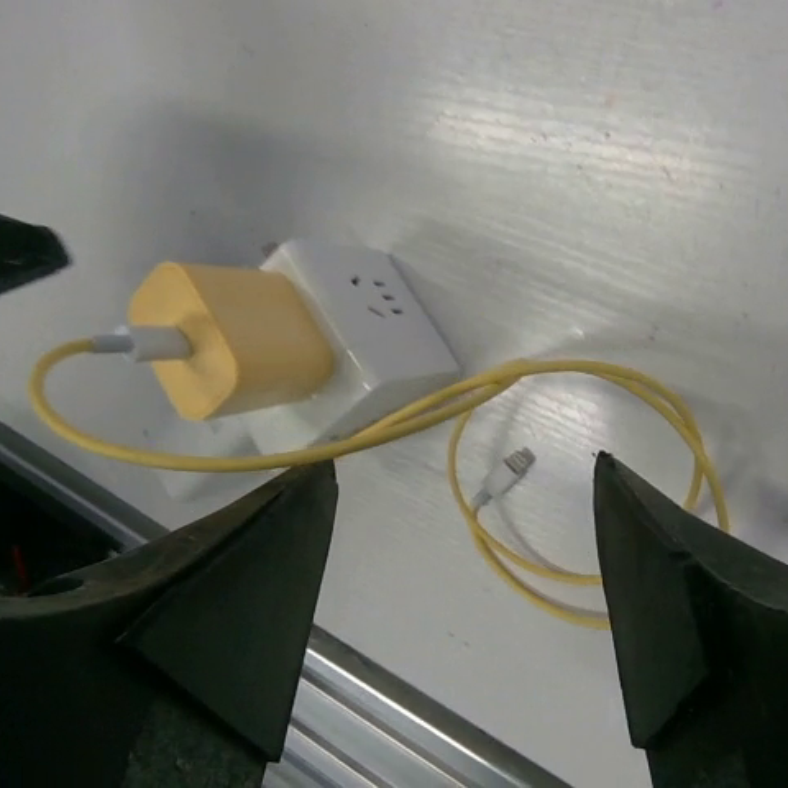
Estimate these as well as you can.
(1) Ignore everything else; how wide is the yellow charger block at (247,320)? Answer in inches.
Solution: Looks like 1.9 in.
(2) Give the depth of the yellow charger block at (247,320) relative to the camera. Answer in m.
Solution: That's 0.181 m.
